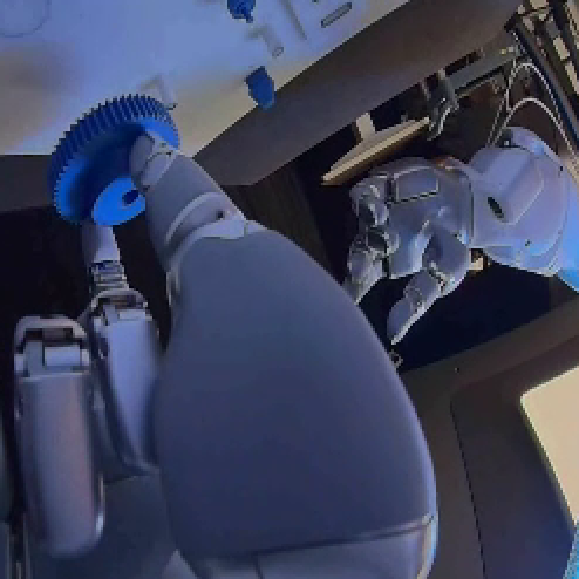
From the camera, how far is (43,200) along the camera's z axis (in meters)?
0.210

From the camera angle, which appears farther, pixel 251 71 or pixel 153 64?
pixel 251 71

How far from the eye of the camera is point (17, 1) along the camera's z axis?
0.211ft

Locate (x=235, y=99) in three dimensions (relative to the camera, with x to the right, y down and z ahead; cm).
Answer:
(-4.2, -13.9, 26.7)

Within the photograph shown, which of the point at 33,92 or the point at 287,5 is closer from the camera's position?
the point at 33,92

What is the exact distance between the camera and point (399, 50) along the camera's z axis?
35.9 centimetres

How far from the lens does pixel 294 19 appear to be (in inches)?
7.67

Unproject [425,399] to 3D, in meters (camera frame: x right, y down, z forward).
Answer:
(1.252, 0.762, 2.756)

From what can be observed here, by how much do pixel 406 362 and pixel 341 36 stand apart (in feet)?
10.300

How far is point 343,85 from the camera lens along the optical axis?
0.392 meters

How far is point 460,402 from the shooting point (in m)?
2.556

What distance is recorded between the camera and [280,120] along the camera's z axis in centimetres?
40.6

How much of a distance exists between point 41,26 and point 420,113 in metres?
1.698

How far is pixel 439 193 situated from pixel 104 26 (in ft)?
0.913

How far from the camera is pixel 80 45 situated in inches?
4.19

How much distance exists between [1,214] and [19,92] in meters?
0.139

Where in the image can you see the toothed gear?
[109,158]

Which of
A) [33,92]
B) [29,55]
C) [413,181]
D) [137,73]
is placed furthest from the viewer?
[413,181]
